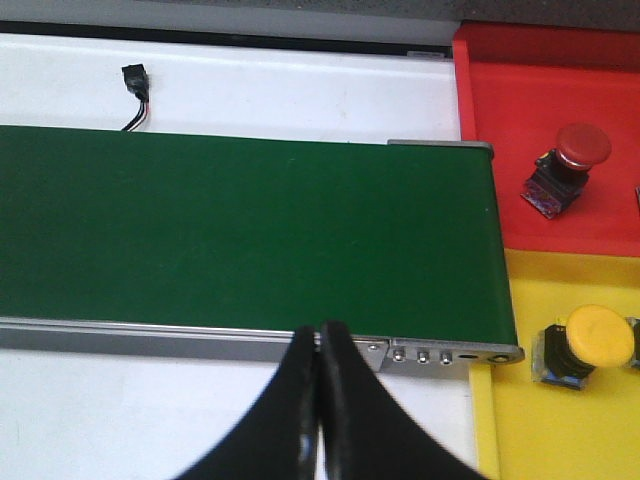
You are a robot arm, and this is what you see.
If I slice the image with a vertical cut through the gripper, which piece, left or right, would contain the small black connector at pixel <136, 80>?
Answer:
left
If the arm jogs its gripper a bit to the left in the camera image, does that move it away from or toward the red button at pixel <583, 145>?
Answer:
away from
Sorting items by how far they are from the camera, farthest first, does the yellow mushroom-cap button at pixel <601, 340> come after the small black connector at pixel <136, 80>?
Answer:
yes
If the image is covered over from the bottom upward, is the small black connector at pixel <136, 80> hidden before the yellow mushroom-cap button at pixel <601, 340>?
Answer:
no
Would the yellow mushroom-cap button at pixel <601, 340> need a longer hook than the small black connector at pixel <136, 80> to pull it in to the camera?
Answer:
no
